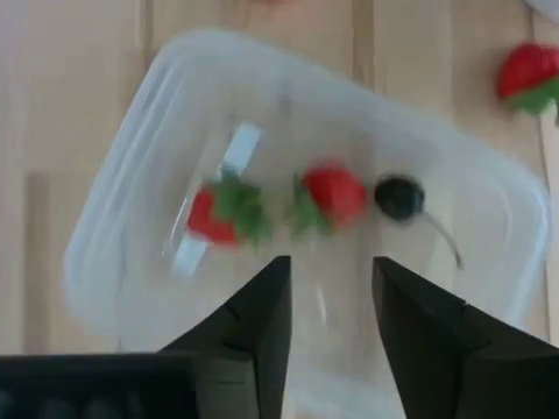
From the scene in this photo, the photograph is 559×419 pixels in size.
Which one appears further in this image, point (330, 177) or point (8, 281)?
point (8, 281)

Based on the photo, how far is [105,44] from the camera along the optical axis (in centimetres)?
19.7

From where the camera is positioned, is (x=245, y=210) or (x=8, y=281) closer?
(x=245, y=210)

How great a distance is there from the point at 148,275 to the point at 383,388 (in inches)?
5.36

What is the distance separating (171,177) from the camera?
195mm

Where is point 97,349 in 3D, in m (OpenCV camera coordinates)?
(-0.089, 0.069, 0.192)

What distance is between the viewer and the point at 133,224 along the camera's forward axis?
19.4cm

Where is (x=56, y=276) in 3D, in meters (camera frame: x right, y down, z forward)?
(-0.109, 0.033, 0.192)

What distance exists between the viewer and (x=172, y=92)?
0.494ft

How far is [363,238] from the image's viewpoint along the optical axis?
0.648 feet

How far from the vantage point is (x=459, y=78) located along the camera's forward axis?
205 millimetres

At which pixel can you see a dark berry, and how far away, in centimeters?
[401,198], 17.9 centimeters

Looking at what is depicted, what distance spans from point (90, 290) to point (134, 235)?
3.4 cm

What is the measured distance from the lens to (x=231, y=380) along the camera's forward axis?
4.1 centimetres

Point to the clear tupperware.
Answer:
(146, 151)

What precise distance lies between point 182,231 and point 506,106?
0.624 feet

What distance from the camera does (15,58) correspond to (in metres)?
0.195

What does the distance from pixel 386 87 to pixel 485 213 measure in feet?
0.289

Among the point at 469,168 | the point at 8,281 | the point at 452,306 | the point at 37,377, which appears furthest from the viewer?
the point at 8,281
